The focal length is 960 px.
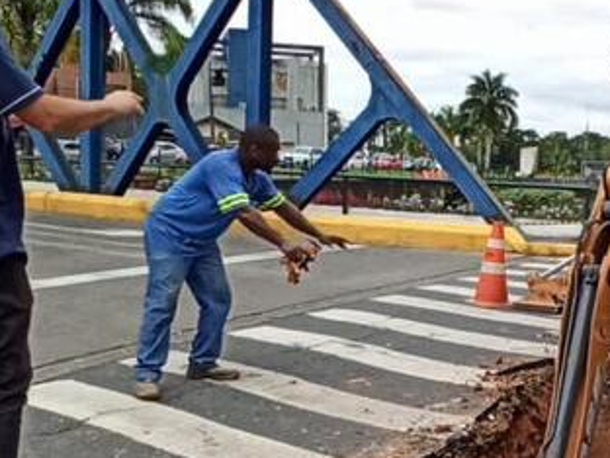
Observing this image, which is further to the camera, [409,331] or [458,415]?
[409,331]

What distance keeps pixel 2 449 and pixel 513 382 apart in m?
3.66

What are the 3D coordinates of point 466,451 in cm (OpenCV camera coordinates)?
(87, 118, 497)

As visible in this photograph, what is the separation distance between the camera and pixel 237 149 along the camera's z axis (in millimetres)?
6053

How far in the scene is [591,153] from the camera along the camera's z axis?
45479 millimetres

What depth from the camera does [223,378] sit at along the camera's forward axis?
20.1ft

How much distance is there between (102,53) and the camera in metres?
17.6

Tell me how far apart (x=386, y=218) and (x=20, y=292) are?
1289 centimetres

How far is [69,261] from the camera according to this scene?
11.6 m

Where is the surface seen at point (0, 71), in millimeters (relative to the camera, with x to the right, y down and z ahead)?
(-919, -480, 3172)

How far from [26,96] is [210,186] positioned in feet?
9.07

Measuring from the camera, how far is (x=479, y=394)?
19.0 feet

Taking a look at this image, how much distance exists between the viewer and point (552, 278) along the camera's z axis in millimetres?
8812

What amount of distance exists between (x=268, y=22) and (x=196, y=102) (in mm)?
27736

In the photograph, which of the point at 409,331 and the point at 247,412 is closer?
the point at 247,412

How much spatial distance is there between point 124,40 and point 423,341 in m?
10.9

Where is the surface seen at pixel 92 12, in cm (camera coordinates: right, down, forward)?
(-350, -364, 1727)

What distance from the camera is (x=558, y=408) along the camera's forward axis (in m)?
3.40

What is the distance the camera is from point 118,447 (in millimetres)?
4774

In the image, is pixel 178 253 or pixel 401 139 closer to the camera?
pixel 178 253

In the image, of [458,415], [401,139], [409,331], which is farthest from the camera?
[401,139]

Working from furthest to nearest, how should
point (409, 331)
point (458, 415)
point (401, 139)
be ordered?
point (401, 139)
point (409, 331)
point (458, 415)

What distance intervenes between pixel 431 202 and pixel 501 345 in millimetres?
11663
